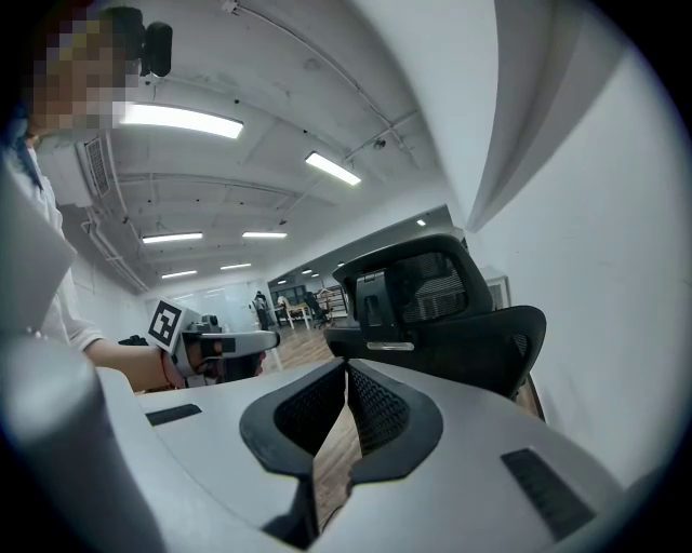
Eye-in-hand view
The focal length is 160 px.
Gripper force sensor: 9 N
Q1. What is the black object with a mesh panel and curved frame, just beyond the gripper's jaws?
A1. It is an office chair.

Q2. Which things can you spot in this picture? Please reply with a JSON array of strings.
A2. ["office chair", "gripper jaws", "person", "hand-held device with a square black-and-white marker", "ceiling lights", "ceiling pipes", "white wall", "wood-look floor"]

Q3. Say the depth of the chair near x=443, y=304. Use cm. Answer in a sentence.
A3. It's about 29.9 centimetres away.

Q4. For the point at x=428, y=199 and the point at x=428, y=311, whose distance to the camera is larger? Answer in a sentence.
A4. I think the point at x=428, y=199.

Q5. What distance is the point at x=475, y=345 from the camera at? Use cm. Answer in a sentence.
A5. I'd estimate 23.7 centimetres.

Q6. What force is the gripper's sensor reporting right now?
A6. 9 N

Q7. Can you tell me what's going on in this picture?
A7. A fisheye view from a gripper shows a bright indoor workspace where a person on the left holds a device bearing a black-and-white marker.

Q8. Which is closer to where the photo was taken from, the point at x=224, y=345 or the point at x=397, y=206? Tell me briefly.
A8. Should be the point at x=224, y=345.

